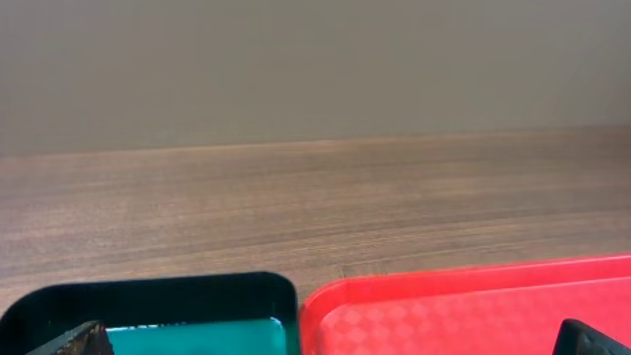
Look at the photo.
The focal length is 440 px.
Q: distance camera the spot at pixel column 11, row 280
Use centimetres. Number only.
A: 36.7
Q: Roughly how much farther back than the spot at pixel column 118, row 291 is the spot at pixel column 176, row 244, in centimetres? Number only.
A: 10.5
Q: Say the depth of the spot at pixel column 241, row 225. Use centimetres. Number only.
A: 43.9
